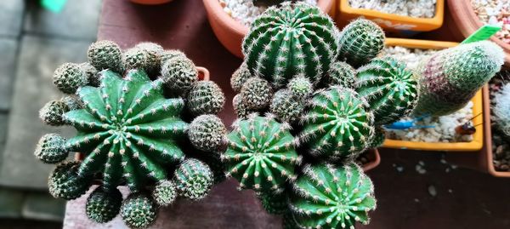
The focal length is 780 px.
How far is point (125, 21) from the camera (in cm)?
75.9
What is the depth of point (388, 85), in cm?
58.8
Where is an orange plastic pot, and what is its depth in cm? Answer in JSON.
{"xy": [475, 109], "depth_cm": 71.6}
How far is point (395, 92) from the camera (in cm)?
58.7
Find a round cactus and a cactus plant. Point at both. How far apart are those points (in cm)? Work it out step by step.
Round cactus: at (261, 154), depth ~ 54.9 cm
Cactus plant: at (456, 77), depth ~ 62.1 cm
Offset across the image ~ 16.6 cm
Depth offset = 62.1 - 54.9 = 7.2 cm
Straight-line distance = sqrt(offset across the image**2 + depth offset**2) = sqrt(16.6**2 + 7.2**2) = 18.1 cm
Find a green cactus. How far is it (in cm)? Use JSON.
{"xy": [127, 129], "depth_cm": 55.8}
